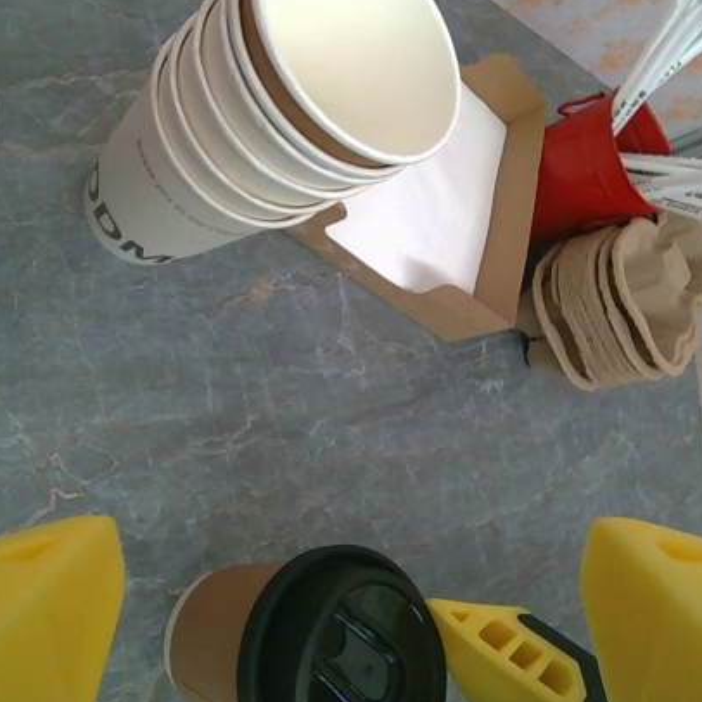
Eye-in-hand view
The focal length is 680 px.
1. By how much, and which way, is the takeout coffee @ (213, 633) off to the side of the gripper in mm? Positive means left.
54
2. what is distance of the takeout coffee @ (213, 633) to the camera
(in mm)
268
3. Looking at this wrist-camera photo, should the end effector go up or down to be pointed right at the takeout coffee @ (213, 633)?
down
